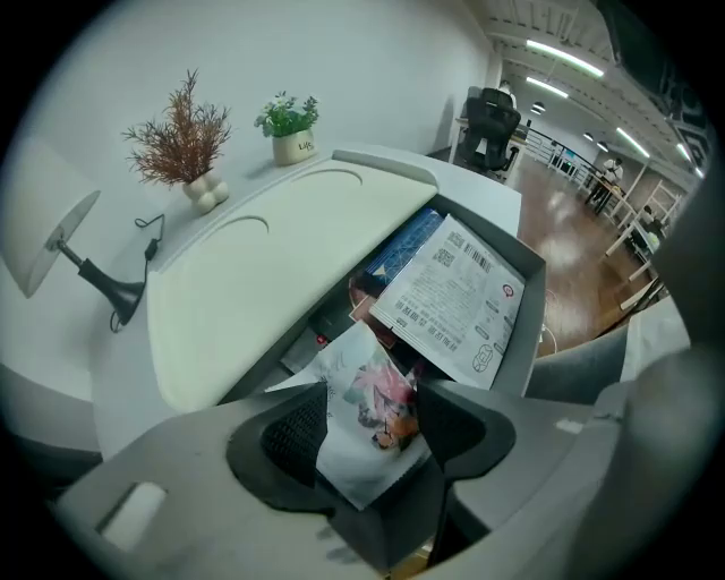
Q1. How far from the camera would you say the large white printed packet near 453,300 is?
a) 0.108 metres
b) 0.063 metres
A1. a

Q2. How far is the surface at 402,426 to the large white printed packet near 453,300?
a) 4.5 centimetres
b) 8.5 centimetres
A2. b

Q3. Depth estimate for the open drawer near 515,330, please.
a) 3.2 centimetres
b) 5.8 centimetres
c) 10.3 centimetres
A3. c

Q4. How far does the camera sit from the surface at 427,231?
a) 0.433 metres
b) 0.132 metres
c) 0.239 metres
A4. b

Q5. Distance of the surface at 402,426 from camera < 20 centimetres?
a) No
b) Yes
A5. b

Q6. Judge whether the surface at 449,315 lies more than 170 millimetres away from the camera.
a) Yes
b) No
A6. b

